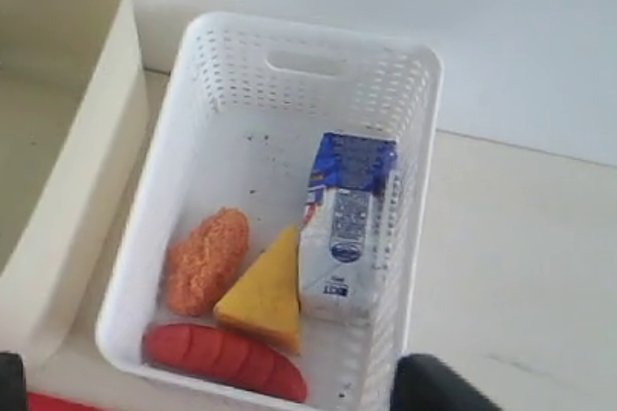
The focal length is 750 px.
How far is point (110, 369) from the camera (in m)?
0.447
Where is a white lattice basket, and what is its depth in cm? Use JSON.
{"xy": [258, 87], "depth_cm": 48.6}
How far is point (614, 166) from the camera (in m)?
0.471
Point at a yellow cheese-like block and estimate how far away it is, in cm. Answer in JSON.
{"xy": [261, 305], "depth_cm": 42.1}
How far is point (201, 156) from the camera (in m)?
0.495
